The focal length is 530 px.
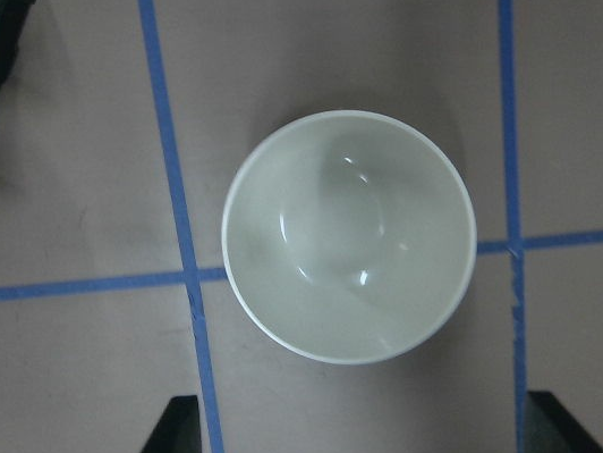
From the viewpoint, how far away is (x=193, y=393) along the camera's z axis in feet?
1.357

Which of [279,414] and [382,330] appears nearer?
[382,330]

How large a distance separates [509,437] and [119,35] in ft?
1.384

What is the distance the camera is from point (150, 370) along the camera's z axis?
409 millimetres

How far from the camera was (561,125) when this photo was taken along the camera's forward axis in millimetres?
368

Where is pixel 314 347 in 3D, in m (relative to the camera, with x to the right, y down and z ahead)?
(0.008, 0.078, 0.338)

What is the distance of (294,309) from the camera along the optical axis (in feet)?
1.193

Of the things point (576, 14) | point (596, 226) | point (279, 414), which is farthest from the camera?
point (279, 414)

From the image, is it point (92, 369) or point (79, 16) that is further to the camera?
point (92, 369)

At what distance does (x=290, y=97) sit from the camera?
0.363 meters

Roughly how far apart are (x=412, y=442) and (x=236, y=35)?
0.338 m

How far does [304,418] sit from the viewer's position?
0.419 metres

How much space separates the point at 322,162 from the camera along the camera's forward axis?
37.4 cm

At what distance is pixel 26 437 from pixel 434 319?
330 mm

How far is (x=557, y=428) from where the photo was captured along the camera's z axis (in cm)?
12.3

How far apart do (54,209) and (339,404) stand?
259 millimetres

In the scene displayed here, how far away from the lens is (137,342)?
404 mm

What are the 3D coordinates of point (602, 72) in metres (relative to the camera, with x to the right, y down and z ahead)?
(0.211, -0.108, 0.360)

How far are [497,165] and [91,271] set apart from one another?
305 mm

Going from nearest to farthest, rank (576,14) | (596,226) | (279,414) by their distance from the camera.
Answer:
(576,14), (596,226), (279,414)

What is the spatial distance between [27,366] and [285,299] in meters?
0.209

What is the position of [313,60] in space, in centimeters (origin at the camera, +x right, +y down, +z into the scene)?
(0.8, -11.4, 35.8)
